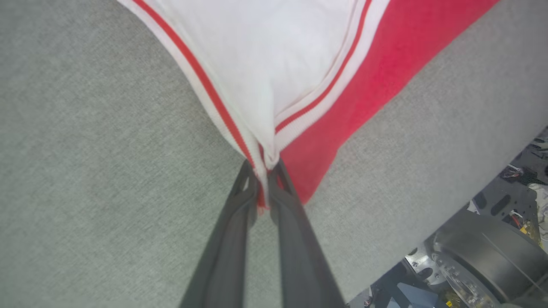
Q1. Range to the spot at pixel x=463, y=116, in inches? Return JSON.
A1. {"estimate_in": 6.1}

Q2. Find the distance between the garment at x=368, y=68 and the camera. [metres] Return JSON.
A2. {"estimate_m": 0.133}

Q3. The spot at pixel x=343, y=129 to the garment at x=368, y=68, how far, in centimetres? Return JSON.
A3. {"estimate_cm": 4.2}

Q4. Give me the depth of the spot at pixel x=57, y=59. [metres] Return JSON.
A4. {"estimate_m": 0.120}

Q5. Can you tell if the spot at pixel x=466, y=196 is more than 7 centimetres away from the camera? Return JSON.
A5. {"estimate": true}

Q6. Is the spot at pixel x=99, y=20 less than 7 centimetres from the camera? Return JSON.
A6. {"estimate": false}

